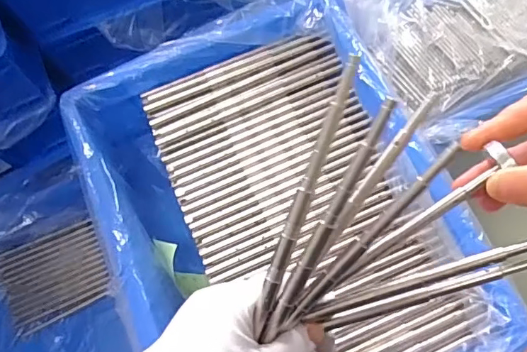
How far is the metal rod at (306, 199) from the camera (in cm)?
25.0
